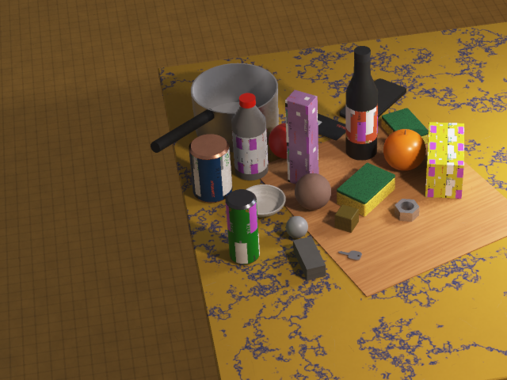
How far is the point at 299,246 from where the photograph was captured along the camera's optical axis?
224.2 cm

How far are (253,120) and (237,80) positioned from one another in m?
0.258

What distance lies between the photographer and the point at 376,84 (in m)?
2.634

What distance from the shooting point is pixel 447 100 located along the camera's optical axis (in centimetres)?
259.7

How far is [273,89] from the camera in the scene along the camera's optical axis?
2.540 metres

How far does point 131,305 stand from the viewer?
11.400 feet

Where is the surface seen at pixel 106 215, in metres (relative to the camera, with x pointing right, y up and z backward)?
(-0.430, -0.075, -3.769)

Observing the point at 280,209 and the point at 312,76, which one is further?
the point at 312,76

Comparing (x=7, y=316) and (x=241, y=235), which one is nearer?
(x=241, y=235)

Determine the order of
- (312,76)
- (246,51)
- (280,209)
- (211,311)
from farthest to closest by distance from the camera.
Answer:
1. (246,51)
2. (312,76)
3. (280,209)
4. (211,311)

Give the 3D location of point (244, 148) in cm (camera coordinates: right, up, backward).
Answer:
(-1.7, 7.7, -237.9)

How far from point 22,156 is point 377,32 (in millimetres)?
1311

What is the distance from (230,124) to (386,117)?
30.8 centimetres

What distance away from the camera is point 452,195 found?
92.70 inches

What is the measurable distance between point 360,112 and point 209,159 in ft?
0.985

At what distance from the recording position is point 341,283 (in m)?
2.203

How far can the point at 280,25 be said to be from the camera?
4.520m
